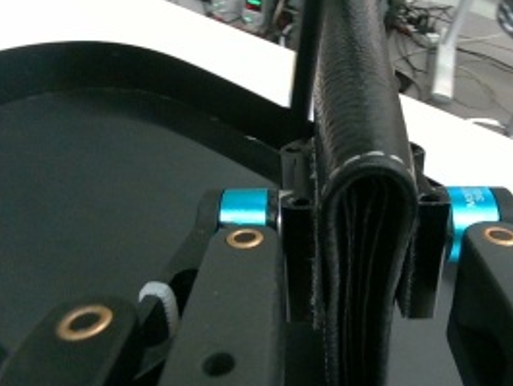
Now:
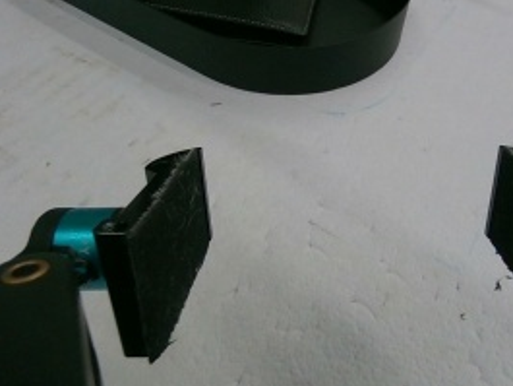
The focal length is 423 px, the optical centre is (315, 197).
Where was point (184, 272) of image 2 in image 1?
on the gripper
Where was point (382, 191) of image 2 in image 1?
out of view
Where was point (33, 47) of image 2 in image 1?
out of view
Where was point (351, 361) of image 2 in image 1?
out of view
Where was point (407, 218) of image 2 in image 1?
out of view
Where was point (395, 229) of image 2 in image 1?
out of view
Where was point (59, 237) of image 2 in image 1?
on the gripper
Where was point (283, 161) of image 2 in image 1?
out of view
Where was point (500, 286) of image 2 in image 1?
out of view
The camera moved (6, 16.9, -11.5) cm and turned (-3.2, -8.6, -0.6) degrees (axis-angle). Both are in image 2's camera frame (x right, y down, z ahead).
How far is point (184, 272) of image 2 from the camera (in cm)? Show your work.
Match in image 1: it moves with the camera, so can't triangulate
Depth by eye ≈ 9.5 cm
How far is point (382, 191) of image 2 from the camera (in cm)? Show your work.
Match in image 1: out of view, so can't triangulate
Depth by eye ≈ 19.6 cm
